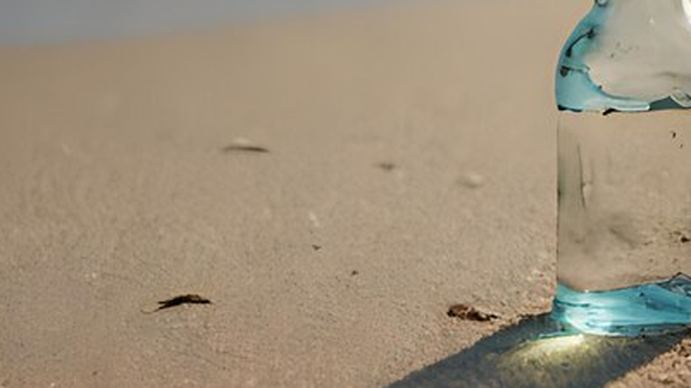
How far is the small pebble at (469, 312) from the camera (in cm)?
70.9
